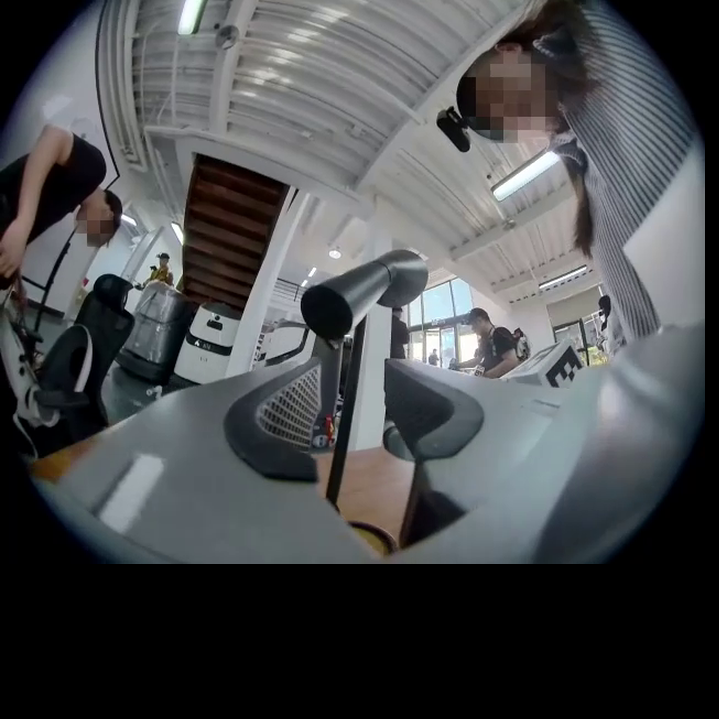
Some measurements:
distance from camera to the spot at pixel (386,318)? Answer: 1.26 m.
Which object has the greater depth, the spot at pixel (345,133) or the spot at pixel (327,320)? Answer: The spot at pixel (345,133).
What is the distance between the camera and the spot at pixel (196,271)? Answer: 2.08 m.
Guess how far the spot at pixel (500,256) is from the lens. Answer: 2.51 m.
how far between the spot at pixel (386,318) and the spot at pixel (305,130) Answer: 1.89 m.
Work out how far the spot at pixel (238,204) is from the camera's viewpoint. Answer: 1.70 m.
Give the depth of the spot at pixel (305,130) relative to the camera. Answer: 1.26 m.
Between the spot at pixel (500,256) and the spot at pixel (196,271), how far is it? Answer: 5.30 m.
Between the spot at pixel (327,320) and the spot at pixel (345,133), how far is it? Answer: 1.83 m.
